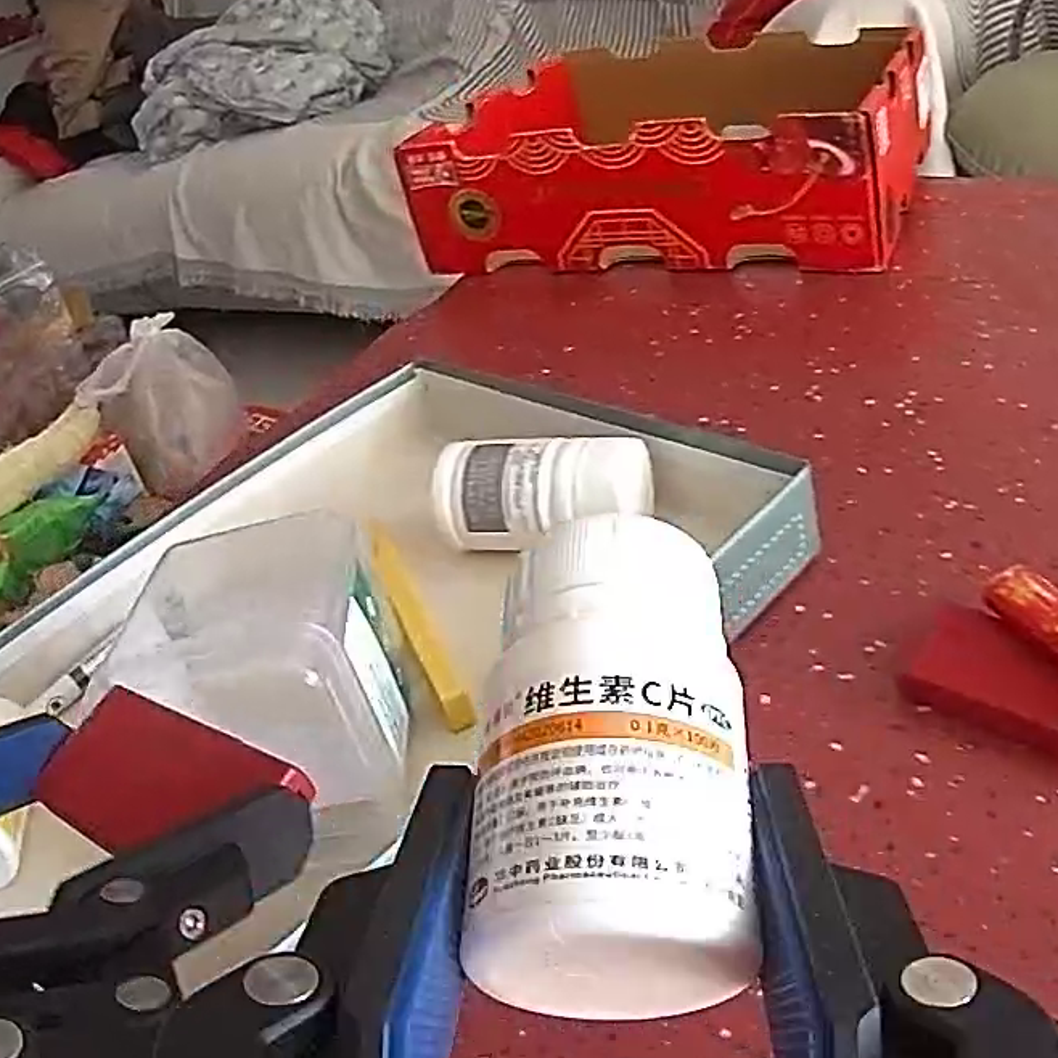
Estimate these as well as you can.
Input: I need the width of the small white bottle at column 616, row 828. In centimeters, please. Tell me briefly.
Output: Looks like 2.9 centimetres.
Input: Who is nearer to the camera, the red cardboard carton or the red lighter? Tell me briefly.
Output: The red lighter is in front.
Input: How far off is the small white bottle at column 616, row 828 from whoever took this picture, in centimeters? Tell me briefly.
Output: Maybe 9.5 centimetres.
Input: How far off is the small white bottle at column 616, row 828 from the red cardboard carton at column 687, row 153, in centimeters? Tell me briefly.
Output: That's roughly 46.9 centimetres.
